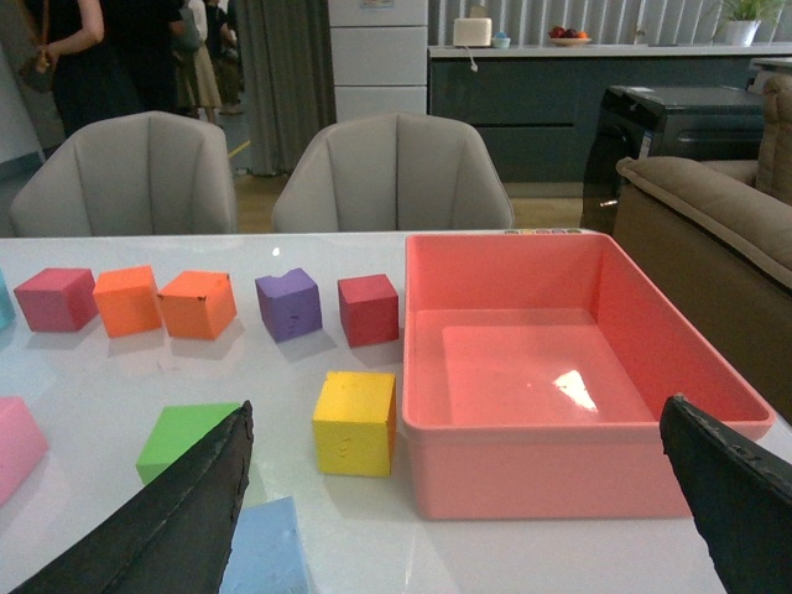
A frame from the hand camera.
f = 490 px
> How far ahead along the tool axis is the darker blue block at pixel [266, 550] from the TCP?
10.1 centimetres
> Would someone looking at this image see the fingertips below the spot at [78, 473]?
No
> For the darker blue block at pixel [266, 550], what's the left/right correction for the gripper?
Left by 8.5 centimetres
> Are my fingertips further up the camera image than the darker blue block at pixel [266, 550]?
Yes
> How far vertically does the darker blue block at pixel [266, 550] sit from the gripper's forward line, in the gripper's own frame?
Down by 20.1 centimetres
